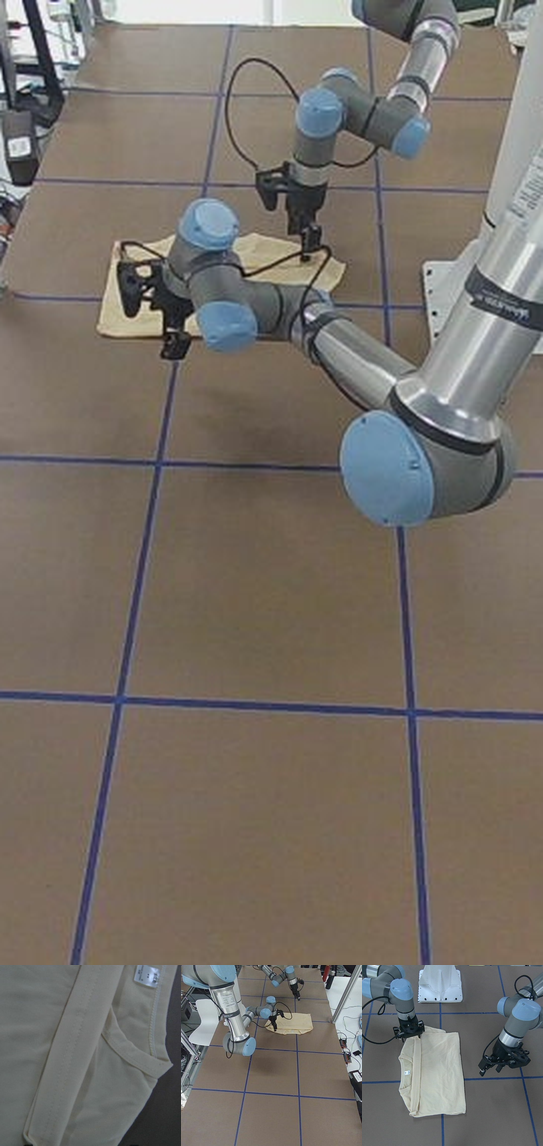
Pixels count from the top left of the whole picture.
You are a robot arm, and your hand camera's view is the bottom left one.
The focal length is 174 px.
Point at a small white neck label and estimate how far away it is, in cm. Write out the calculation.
Position in the image: (148, 976)
Opposite edges: (135, 971), (158, 979)
Apparent span = sqrt((158 - 135)^2 + (979 - 971)^2) = 24 px
Actual span: about 2.5 cm
Distance from the camera = focal length * actual span / apparent span = 174 * 2.5 / 24 = 18.1 cm
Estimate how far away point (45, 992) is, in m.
0.16
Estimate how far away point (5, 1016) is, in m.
0.16
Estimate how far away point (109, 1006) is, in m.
0.16
